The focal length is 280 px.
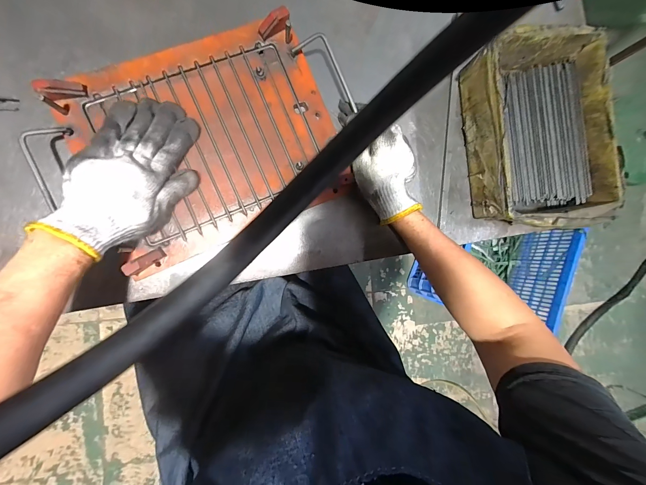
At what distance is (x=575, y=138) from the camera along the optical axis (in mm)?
396

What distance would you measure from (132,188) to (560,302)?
3.855 feet

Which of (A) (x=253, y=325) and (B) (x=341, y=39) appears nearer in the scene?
(B) (x=341, y=39)

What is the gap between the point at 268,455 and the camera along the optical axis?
224 mm

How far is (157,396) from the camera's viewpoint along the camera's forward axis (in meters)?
0.43

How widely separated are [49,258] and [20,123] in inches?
8.27

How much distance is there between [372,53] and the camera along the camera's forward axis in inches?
15.74

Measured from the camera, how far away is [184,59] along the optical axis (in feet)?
1.13

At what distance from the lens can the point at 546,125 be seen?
415mm

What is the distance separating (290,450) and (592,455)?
21.2 cm

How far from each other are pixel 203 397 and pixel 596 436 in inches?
17.23

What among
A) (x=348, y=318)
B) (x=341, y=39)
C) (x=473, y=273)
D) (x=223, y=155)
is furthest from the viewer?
(x=348, y=318)

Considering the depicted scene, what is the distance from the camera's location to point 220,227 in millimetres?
356

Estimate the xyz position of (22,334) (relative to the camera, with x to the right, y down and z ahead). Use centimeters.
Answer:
(-23.2, 7.1, 21.6)

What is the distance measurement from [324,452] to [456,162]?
15.59 inches

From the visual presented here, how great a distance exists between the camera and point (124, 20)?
0.35 meters

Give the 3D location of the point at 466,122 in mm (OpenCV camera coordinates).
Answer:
(211, -177, 410)

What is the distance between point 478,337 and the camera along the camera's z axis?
12.92 inches

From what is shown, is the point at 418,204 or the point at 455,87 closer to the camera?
the point at 418,204

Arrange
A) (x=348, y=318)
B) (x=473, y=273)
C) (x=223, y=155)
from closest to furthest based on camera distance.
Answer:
(x=473, y=273), (x=223, y=155), (x=348, y=318)

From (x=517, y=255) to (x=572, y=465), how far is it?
111.4 cm

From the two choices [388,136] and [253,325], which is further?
[253,325]

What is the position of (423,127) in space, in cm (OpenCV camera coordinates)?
(14.7, -16.9, 41.0)
